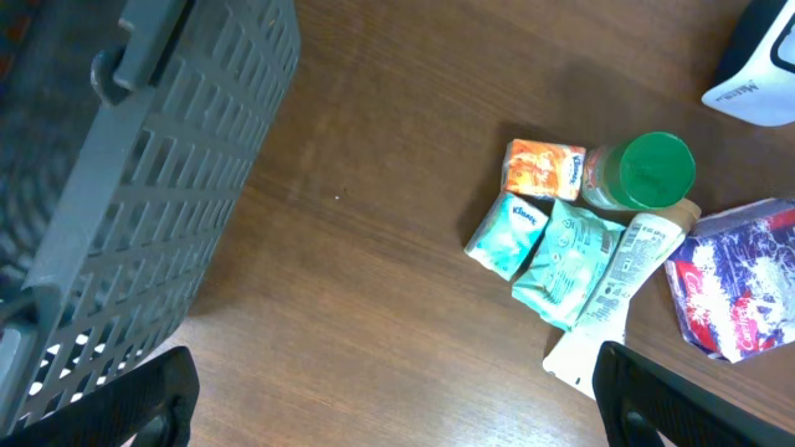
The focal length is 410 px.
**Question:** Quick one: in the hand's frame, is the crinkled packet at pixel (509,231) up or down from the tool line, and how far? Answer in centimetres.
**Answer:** 10.6 centimetres down

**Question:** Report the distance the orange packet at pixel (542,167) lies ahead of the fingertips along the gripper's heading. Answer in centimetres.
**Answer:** Approx. 30.7 centimetres

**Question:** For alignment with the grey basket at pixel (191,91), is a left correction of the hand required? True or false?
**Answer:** True

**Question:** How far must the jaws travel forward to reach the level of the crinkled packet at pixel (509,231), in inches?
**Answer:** Approx. 10.9 inches

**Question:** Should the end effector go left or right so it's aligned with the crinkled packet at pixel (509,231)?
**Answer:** Right

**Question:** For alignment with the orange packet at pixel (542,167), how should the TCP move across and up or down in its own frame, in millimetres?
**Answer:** 139 millimetres to the right, 50 millimetres down

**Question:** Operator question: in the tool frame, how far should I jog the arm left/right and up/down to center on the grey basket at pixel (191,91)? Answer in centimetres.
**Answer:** 10.6 centimetres to the left, 4.3 centimetres up

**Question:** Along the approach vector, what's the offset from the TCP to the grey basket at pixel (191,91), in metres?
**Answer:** Approx. 0.145 metres

